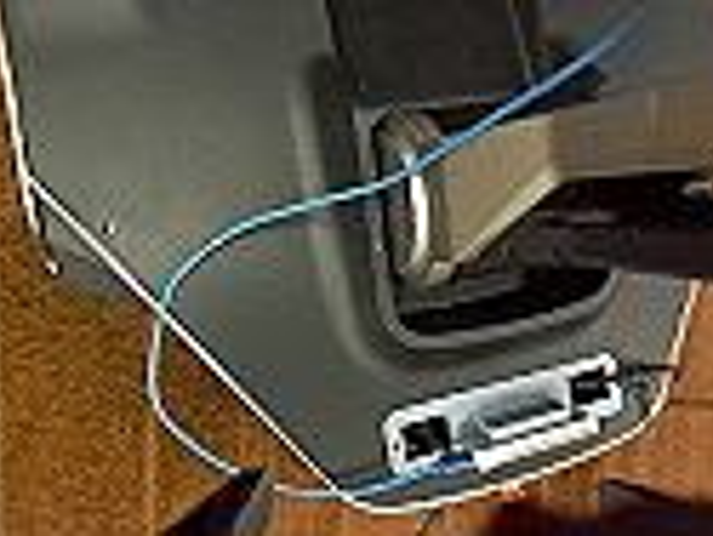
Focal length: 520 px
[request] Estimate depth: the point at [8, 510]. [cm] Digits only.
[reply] 62.8
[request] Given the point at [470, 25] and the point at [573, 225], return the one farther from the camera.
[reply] point at [470, 25]
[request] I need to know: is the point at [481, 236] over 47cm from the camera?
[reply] no
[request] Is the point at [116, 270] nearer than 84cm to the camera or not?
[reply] yes
